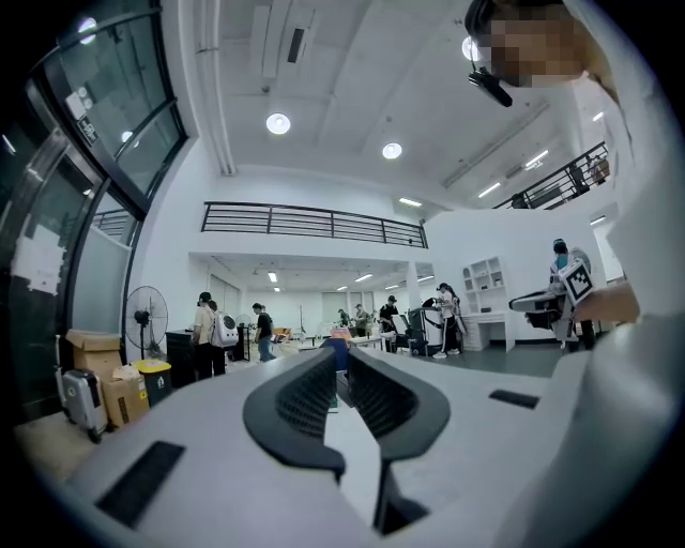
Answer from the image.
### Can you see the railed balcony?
yes

